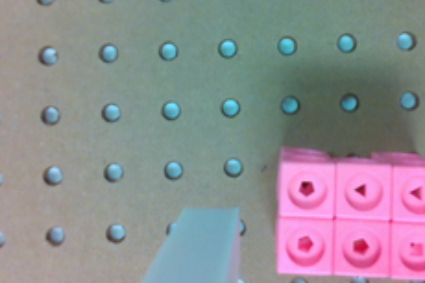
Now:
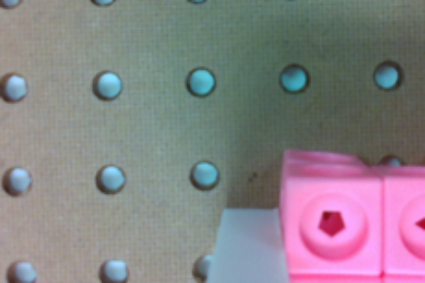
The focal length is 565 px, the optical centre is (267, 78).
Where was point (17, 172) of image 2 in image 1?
[113, 166]
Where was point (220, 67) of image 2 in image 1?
[243, 98]
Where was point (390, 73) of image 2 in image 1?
[351, 100]
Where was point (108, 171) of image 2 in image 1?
[171, 165]
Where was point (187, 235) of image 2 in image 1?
[222, 206]
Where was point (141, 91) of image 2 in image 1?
[192, 114]
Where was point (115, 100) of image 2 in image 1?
[176, 120]
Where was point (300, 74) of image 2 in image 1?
[293, 102]
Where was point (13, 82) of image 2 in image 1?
[111, 108]
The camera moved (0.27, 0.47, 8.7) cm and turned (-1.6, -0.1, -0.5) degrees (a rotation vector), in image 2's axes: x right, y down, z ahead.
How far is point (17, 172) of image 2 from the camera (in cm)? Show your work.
Match in image 1: (113, 166)
Lens distortion: small
Corrected for the turn = (113, 166) rotated by (1.6, 0.1, 0.5) degrees = (114, 149)
Disparity in x = 114 - 17 = 97 px
Pixels from centre = 114 - 267 = -153 px
Depth = (focal length * move right - pixels from centre * move ahead) / disparity = (565 * 0.27 - (-153) * 8.7) / 97 = (152.55 - (-1331.1)) / 97 = 1483.65 / 97 = 15.3 cm
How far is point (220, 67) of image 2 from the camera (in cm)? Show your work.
Match in image 1: (243, 98)
Lens distortion: small
Corrected for the turn = (243, 98) rotated by (1.6, 0.1, 0.5) degrees = (244, 82)
Disparity in x = 244 - 220 = 24 px
Pixels from centre = 244 - 267 = -23 px
Depth = (focal length * move right - pixels from centre * move ahead) / disparity = (565 * 0.27 - (-23) * 8.7) / 24 = (152.55 - (-200.1)) / 24 = 352.65 / 24 = 14.7 cm
